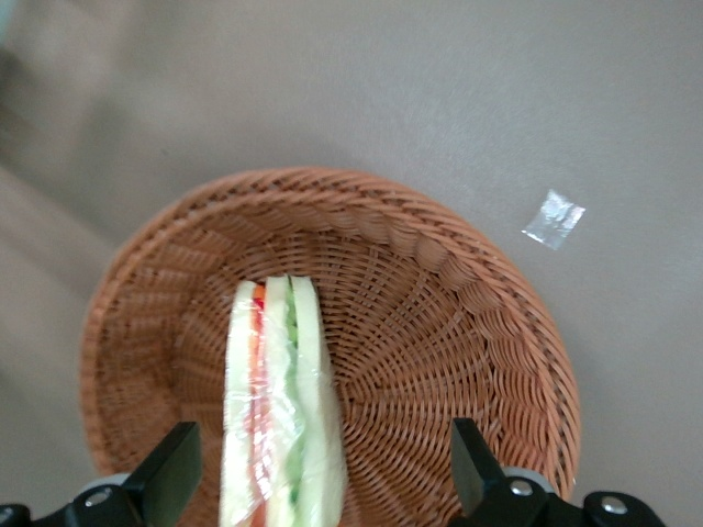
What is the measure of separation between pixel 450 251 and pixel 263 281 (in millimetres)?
129

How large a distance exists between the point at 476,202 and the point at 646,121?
0.104 m

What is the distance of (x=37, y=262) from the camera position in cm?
31.8

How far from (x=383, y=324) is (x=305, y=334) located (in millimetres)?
61

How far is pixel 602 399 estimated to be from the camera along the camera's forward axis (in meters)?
0.274

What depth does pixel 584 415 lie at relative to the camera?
0.277 metres

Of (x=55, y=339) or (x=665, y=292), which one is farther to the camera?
(x=55, y=339)

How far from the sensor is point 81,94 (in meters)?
0.288

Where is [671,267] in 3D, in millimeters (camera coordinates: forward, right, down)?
(254, 190, -2)

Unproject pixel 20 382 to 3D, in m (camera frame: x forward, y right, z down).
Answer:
(0.341, -0.269, 0.091)

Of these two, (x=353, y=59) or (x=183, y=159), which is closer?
(x=353, y=59)

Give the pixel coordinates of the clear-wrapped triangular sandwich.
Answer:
[279, 413]

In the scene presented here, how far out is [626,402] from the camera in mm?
272

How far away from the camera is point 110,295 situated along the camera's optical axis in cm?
24.8

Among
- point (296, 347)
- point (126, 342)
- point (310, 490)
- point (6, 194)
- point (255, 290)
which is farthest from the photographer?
point (6, 194)

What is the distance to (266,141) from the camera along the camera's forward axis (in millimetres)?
275

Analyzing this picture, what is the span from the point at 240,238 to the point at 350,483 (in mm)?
185

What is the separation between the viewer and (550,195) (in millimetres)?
256
